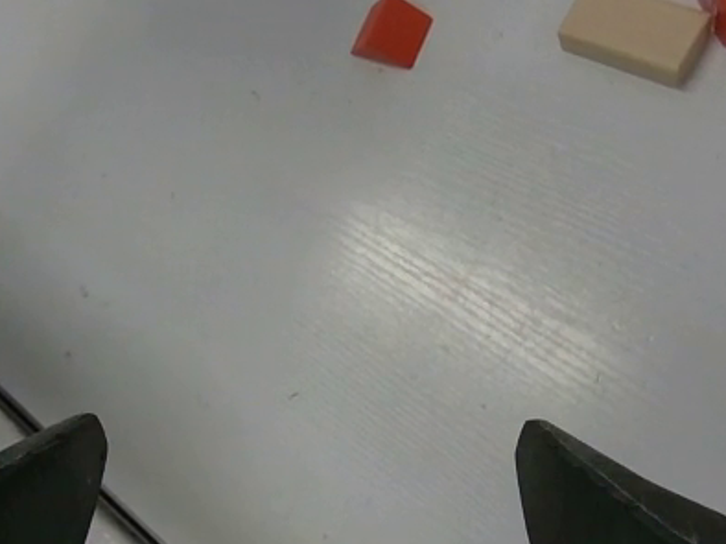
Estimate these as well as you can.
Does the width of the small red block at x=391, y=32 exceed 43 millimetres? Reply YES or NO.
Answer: NO
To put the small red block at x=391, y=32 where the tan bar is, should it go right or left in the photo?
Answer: right
